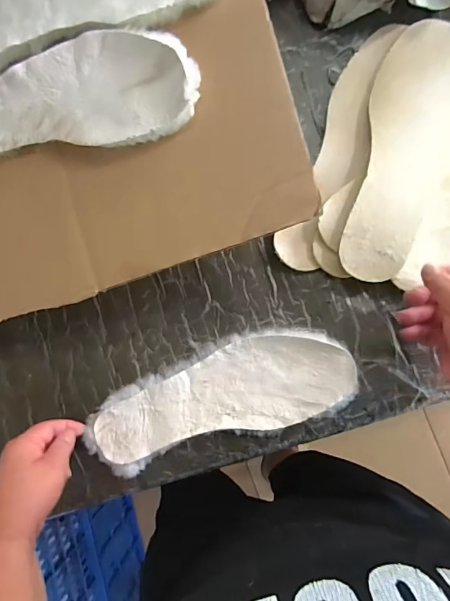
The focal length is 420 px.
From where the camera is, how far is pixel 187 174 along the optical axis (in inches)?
14.50

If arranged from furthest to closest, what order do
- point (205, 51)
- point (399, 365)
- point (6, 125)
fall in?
point (399, 365) → point (6, 125) → point (205, 51)

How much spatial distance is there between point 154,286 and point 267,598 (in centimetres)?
32.8

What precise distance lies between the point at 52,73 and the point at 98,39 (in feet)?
0.17

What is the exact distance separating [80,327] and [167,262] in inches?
6.88

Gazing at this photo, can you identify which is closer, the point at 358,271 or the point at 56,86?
the point at 56,86

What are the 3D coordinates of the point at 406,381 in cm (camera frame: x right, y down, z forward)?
(18.4, 8.4, 44.9)

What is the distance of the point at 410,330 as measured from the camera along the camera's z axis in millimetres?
418

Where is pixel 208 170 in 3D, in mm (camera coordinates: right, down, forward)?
(-16, -112, 364)

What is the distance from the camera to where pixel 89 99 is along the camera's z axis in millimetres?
371

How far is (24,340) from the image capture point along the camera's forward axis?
1.609 feet

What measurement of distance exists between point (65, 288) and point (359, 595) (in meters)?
0.34

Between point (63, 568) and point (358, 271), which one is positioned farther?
point (63, 568)

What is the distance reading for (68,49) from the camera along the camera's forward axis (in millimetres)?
376

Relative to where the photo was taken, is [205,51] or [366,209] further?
[366,209]

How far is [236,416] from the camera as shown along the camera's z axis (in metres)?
0.44

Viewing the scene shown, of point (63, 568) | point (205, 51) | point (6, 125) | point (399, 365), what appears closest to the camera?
point (205, 51)

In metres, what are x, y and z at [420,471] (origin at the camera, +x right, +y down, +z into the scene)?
(0.341, 0.304, 0.774)

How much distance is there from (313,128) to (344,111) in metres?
0.04

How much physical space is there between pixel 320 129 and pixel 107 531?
1.06 m

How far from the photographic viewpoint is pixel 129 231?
0.39 meters

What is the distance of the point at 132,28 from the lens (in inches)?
14.13

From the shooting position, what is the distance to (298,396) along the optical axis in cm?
44.2
